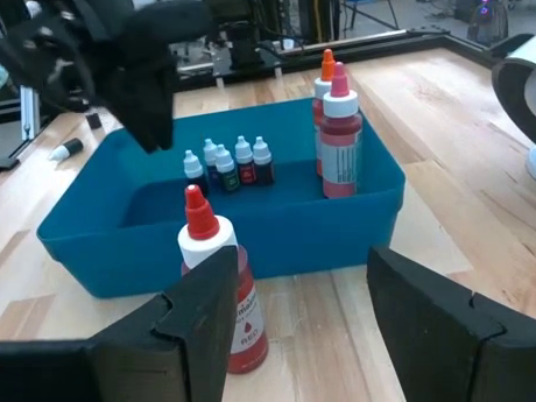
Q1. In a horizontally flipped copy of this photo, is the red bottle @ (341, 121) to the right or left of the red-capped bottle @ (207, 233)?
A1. left

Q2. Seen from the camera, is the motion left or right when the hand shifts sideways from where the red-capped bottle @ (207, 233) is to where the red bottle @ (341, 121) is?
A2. right

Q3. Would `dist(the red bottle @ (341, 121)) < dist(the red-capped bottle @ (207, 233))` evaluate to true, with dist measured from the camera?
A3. no

